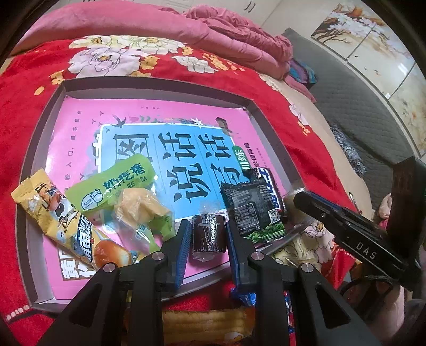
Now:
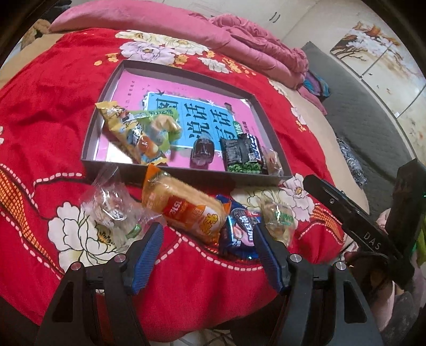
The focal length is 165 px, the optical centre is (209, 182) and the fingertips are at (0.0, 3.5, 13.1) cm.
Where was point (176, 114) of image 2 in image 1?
[150, 167]
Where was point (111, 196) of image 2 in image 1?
out of view
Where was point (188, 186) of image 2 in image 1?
[193, 317]
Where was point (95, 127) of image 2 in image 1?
[29, 227]
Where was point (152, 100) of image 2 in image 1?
[108, 139]
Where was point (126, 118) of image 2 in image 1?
[60, 208]
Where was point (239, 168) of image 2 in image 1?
[257, 236]
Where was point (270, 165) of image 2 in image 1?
[294, 214]
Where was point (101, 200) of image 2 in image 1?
out of view
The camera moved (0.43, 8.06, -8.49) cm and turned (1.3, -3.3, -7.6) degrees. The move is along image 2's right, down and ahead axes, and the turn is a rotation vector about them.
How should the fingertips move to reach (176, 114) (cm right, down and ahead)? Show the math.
In image 1: (150, 167)
Lens distortion: too large to triangulate
Depth ≈ 22.3 cm
Right of the camera ≈ -4.8 cm
Down from the camera ≈ -10.0 cm
Offset = (right, down, depth) - fingertips = (-4.8, -10.0, 22.3) - (0.0, 3.5, 13.1) = (-4.8, -13.5, 9.2) cm
Between the fingers? no
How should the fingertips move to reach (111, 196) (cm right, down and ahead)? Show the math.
In image 1: out of view, so can't triangulate
Depth ≈ 12.0 cm
Right of the camera ≈ -8.3 cm
Down from the camera ≈ 1.1 cm
Offset = (right, down, depth) - fingertips = (-8.3, 1.1, 12.0) - (0.0, 3.5, 13.1) = (-8.3, -2.4, -1.1) cm
Between the fingers? no
